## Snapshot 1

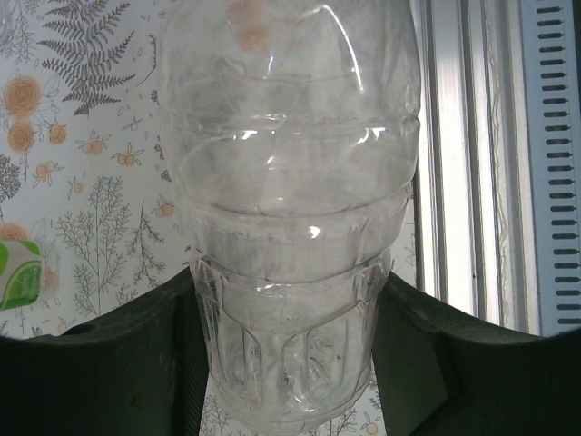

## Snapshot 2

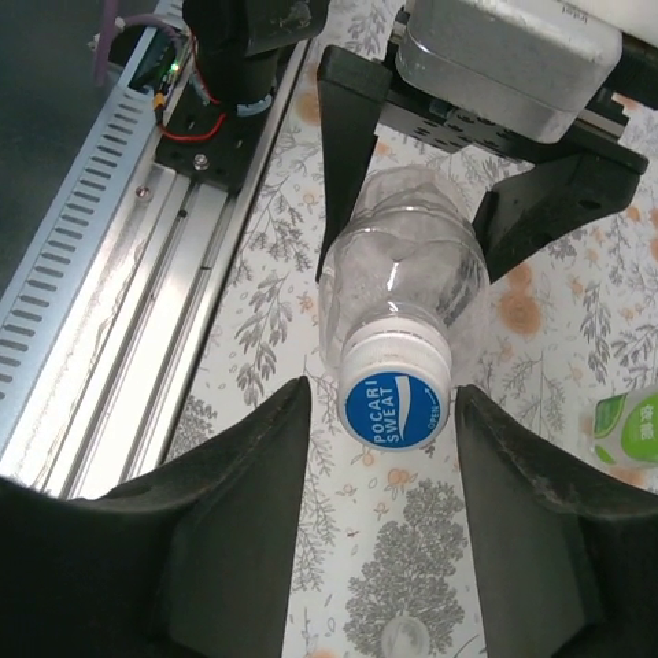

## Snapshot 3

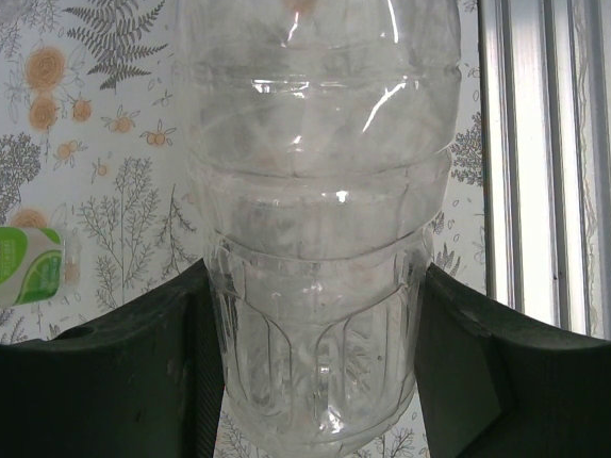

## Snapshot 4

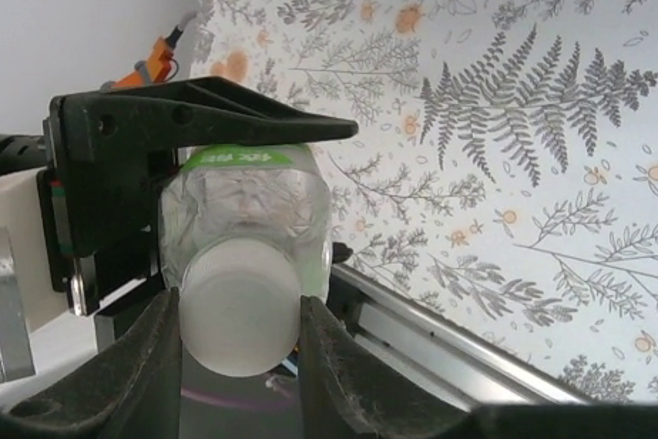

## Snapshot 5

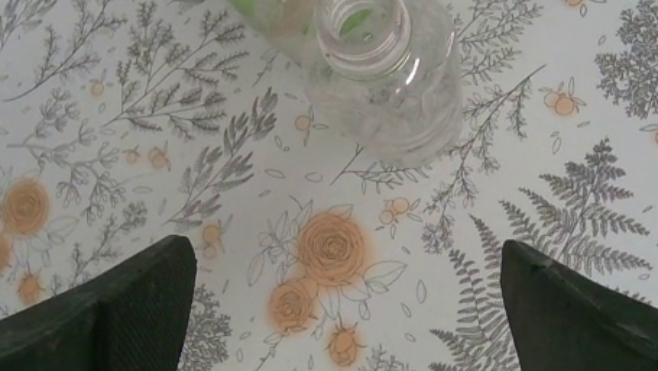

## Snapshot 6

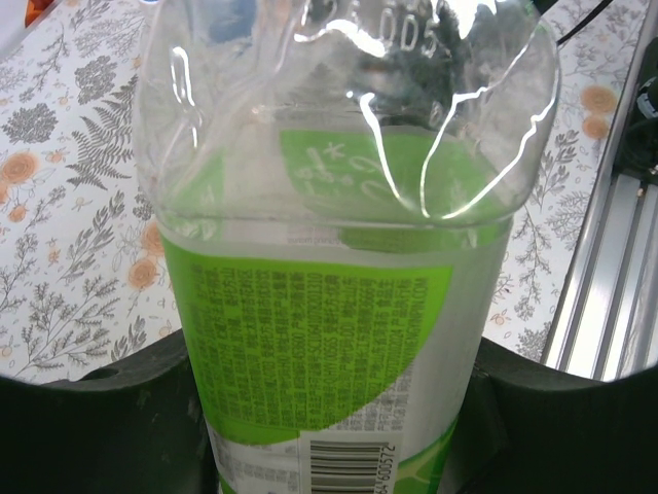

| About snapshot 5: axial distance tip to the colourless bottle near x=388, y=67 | 0.07 meters |
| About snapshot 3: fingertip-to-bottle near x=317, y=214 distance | 0.06 meters |
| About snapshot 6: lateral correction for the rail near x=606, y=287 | Right |
